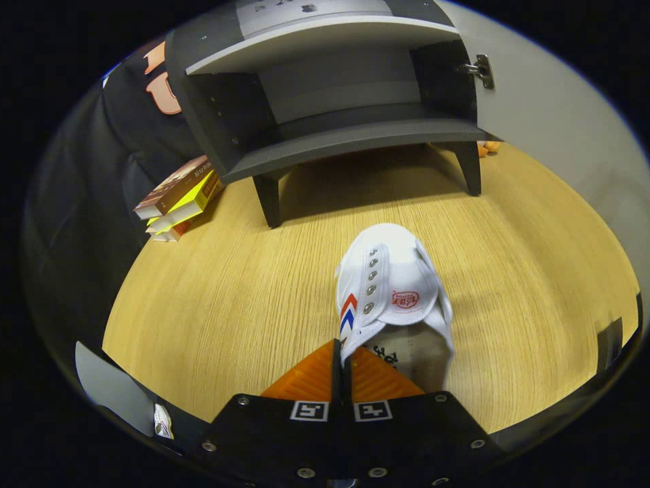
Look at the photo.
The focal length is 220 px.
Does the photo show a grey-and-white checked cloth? No.
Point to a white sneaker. [393, 291]
